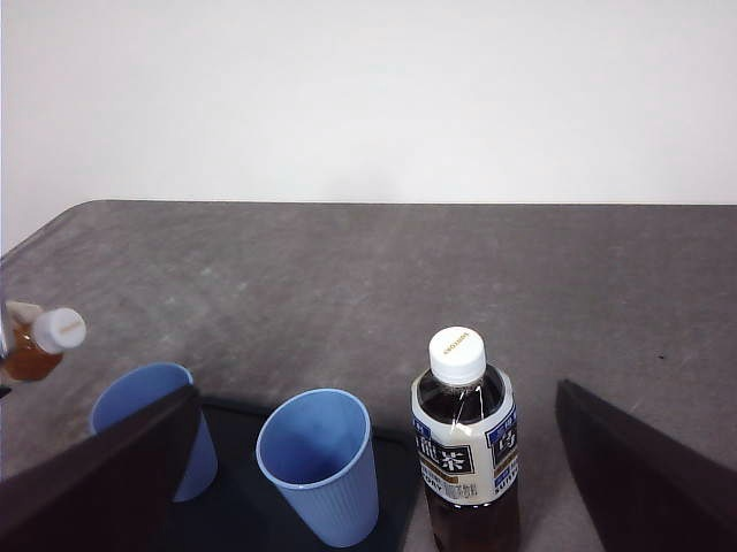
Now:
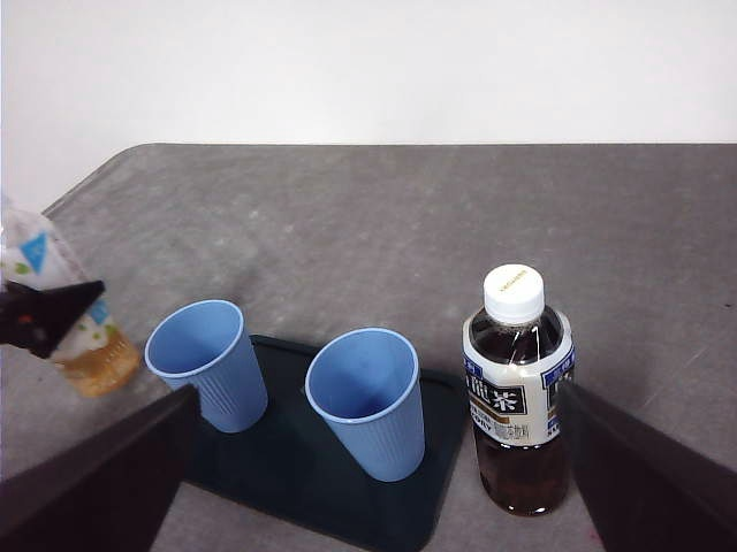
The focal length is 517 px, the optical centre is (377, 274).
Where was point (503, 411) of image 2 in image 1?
[452, 470]
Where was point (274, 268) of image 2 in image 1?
[227, 326]
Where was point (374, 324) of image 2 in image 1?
[328, 383]
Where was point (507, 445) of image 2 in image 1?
[457, 505]
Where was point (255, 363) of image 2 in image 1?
[204, 428]
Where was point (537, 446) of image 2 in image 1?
[486, 504]
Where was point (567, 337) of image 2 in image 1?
[508, 396]
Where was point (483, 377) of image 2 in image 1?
[431, 438]
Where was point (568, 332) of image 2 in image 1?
[509, 391]
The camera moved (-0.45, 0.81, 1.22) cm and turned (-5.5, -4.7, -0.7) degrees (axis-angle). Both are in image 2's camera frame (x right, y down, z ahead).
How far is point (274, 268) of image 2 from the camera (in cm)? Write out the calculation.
In image 1: (227, 326)
Lens distortion: small
Without the rotation = (227, 326) rotated by (5.5, 4.7, 0.7) degrees = (272, 274)
Shift in y = 274 - 268 = 6 px, too small to triangulate
Depth ≈ 64.9 cm
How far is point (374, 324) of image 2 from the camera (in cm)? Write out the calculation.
In image 1: (328, 383)
Lens distortion: small
Without the rotation = (328, 383) rotated by (5.5, 4.7, 0.7) degrees = (370, 331)
Shift in y = 331 - 324 = 7 px, too small to triangulate
Depth ≈ 54.7 cm
